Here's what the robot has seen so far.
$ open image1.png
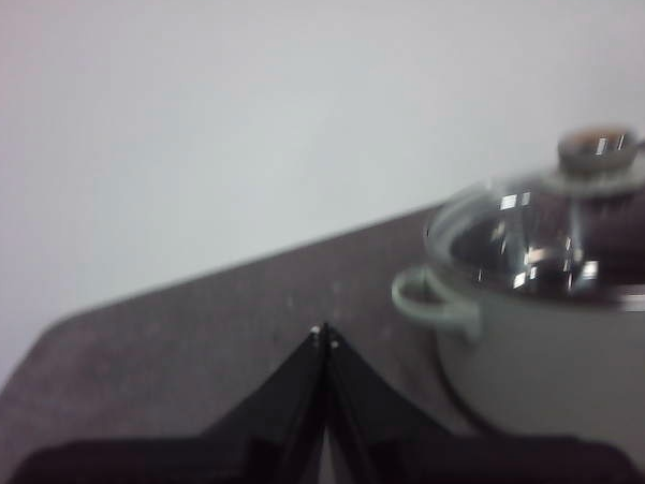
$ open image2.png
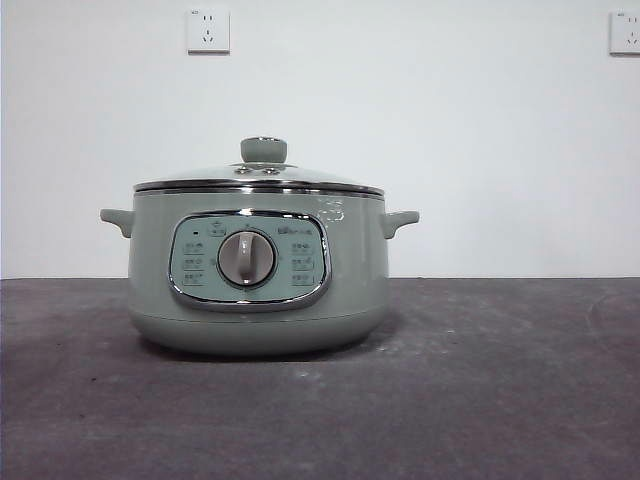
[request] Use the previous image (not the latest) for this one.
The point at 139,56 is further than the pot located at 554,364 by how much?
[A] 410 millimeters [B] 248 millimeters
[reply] A
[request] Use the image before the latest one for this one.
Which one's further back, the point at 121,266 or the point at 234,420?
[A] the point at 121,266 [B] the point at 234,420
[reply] A
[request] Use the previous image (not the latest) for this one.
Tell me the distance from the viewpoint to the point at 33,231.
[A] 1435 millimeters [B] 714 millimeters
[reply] B
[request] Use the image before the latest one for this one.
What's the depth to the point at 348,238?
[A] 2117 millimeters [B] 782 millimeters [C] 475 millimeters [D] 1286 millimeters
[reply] B
